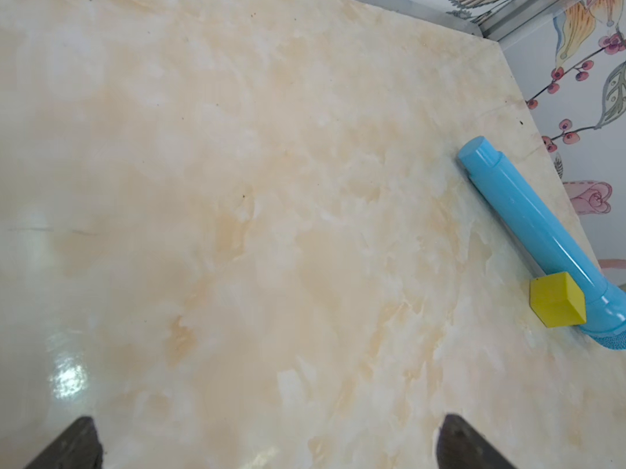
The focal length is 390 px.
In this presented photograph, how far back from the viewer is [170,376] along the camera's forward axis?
0.140 meters

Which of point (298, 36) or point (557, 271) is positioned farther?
point (557, 271)

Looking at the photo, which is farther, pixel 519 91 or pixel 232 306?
pixel 519 91

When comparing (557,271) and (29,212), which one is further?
(557,271)

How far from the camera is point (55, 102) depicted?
13.8 centimetres

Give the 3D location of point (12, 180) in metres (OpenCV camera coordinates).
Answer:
(-0.102, -0.017, 0.121)

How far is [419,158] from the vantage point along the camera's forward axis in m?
0.312

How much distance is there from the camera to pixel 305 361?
18.2cm

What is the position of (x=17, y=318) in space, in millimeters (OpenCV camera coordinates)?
(-92, 24, 113)

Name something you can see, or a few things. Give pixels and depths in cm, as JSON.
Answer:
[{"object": "yellow cube", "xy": [555, 307], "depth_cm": 35.1}, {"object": "light-blue tube", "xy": [528, 223], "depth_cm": 35.2}]

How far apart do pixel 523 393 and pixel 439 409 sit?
107 mm

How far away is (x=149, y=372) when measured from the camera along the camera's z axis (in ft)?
0.443

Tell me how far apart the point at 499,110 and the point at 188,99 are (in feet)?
1.320

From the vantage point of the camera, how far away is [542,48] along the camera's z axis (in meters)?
0.570

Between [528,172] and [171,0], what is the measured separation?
42.1cm

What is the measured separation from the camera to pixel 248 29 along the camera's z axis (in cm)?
22.4

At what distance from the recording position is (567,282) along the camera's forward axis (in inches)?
13.84

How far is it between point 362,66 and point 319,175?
11.8 centimetres
